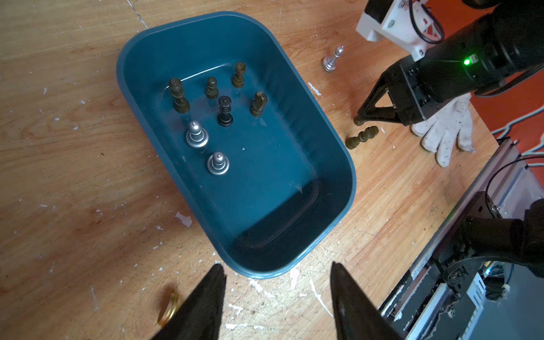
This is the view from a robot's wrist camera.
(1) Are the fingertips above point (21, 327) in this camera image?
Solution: yes
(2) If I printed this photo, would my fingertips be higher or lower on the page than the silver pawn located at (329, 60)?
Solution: lower
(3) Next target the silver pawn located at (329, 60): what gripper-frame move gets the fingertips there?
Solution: right by 0.09 m, up by 0.09 m, forward by 0.29 m
